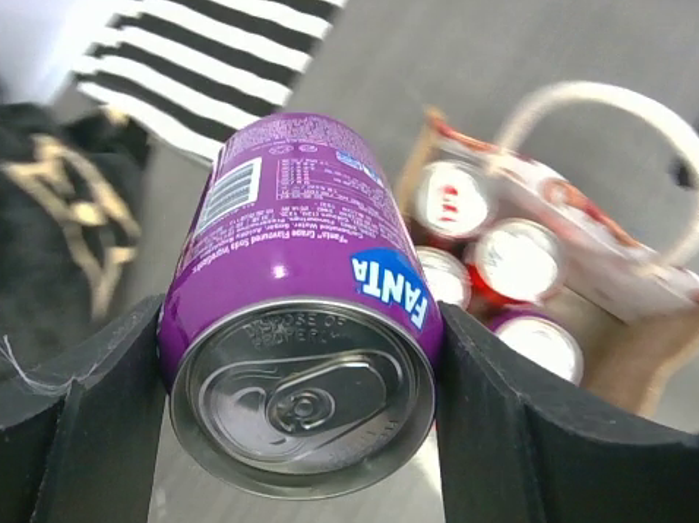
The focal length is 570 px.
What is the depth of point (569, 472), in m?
0.064
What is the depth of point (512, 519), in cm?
8.1
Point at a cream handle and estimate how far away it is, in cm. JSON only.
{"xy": [554, 97], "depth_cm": 29.9}
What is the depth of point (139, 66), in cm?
57.9
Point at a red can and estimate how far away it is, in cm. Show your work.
Location: (515, 262)
Edge pixels: (468, 268), (563, 255)
Span in the image = √((563 − 468)² + (268 − 255)²) = 96 px
Real span ≈ 6.3 cm
Depth = focal length × real span / span in the image = 570 × 6.3 / 96 = 37.4 cm
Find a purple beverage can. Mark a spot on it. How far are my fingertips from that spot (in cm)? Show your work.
Where the fingertips would meet: pixel (297, 311), depth ≈ 14.9 cm
Purple beverage can: pixel (300, 320), depth ≈ 10.6 cm
Forward = object depth − fingertip depth = 10.6 − 14.9 = -4.3 cm
Right of the fingertips ≈ 0.1 cm
Down from the fingertips ≈ -0.3 cm
Distance = √(forward² + right² + down²) = √((-4.3)² + 0.1² + (-0.3)²) = 4.3 cm
